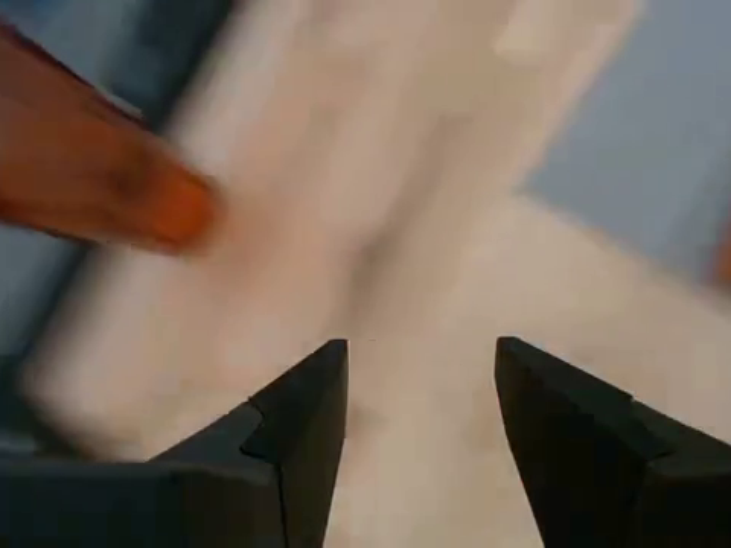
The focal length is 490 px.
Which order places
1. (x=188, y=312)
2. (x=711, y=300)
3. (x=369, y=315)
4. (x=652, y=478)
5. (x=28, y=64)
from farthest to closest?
(x=188, y=312) → (x=369, y=315) → (x=711, y=300) → (x=28, y=64) → (x=652, y=478)

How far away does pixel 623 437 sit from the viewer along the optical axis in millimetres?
62

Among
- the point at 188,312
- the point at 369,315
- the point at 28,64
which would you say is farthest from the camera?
the point at 188,312

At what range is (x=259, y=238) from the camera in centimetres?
33.3

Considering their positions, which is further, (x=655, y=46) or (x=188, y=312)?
(x=188, y=312)

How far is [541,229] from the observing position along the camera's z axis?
0.274 meters

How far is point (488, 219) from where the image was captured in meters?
0.284

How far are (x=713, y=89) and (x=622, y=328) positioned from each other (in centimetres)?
13.6

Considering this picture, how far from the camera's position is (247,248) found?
13.20 inches

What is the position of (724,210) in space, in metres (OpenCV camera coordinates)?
(0.183, -0.032, 0.245)

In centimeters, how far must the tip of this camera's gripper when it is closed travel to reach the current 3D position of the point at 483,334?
17.5

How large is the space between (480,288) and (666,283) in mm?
95

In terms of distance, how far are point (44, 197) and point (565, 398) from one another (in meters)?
0.239

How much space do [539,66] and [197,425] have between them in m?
0.311

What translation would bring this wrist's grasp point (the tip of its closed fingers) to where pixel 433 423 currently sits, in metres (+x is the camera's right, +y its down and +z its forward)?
(0.025, 0.064, 0.168)

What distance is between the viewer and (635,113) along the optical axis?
266mm

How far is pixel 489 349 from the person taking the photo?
273 mm

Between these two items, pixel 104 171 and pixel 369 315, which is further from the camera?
pixel 369 315

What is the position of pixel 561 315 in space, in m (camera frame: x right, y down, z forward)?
(0.106, 0.023, 0.263)

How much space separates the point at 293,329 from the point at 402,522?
5.13 inches

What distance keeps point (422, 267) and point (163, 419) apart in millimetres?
204

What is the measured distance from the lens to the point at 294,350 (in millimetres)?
312

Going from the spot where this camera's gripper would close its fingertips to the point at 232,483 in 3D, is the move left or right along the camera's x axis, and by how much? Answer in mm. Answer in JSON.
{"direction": "left", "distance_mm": 25}

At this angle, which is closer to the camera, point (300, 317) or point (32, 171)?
point (32, 171)

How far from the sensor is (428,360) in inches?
11.14

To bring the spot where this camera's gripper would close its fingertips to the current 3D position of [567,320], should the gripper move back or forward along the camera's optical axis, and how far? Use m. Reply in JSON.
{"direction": "forward", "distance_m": 0.153}

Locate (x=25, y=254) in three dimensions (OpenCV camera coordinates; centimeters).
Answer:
(-27.4, -1.5, 40.1)
